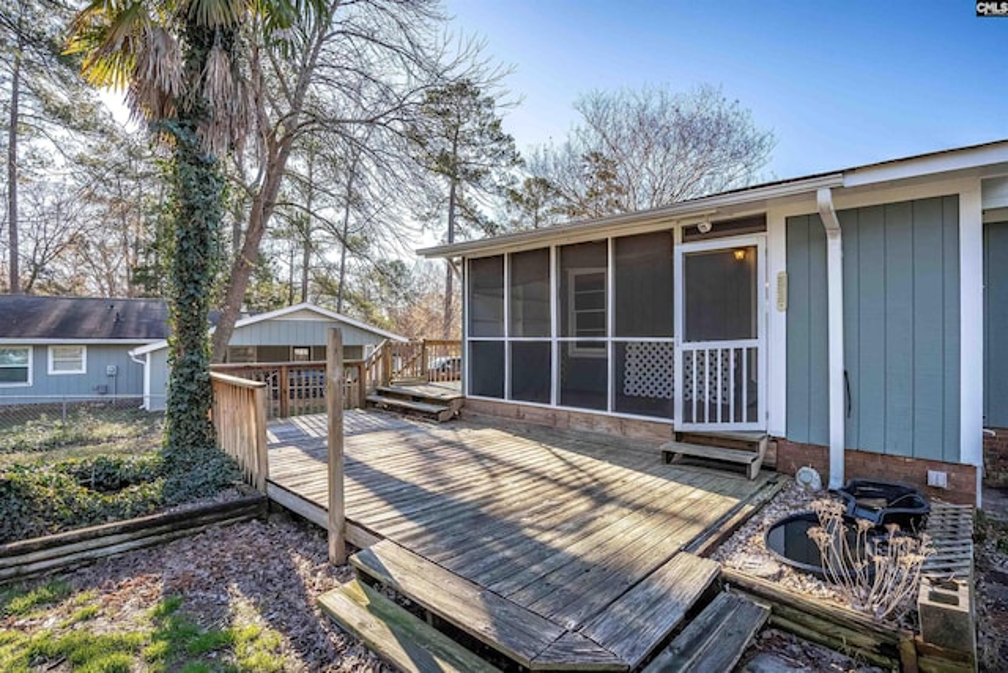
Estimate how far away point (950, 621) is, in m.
2.004
